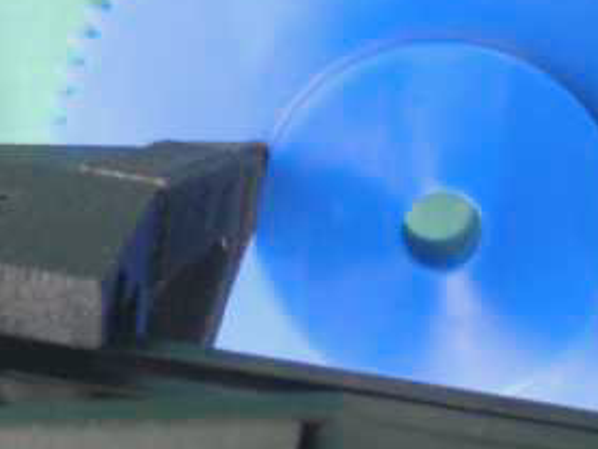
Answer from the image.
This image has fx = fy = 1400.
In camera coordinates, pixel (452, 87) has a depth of 18 cm.
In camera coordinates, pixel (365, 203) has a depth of 18 cm.
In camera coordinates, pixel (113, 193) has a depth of 13 cm.
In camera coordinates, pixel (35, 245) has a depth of 12 cm.
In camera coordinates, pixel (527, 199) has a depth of 18 cm.
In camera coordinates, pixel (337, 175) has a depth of 18 cm.
